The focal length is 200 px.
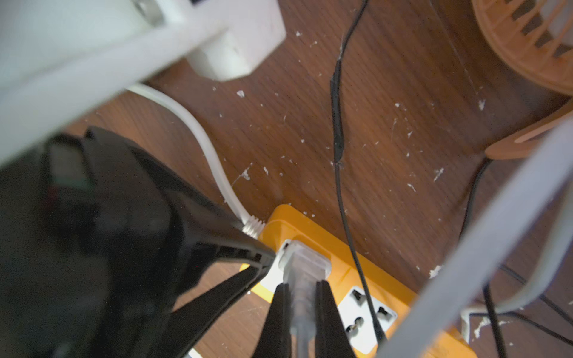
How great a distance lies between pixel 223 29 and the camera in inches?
2.13

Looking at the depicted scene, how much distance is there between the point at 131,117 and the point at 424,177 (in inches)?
8.48

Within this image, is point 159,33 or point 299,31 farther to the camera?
point 299,31

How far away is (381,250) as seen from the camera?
0.148m

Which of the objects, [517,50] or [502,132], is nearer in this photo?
[517,50]

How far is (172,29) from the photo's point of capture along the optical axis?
4.7cm

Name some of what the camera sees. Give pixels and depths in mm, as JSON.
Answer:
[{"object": "strip", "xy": [337, 273], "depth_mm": 120}, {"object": "white plug", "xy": [305, 263], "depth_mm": 104}]

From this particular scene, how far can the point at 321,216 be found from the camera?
148 mm

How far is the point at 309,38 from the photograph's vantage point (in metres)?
0.133

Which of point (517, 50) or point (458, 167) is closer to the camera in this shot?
point (517, 50)

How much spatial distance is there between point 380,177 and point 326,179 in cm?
3.8

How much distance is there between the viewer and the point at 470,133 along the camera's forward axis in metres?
0.133

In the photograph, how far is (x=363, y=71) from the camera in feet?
0.437

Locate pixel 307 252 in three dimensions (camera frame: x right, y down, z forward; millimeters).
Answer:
(9, 37, 110)

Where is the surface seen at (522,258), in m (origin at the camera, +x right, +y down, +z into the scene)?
(0.163, 0.052, 0.141)

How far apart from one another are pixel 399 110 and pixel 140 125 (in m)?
0.185

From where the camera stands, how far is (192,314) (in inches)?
3.35

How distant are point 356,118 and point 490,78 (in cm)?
8.6
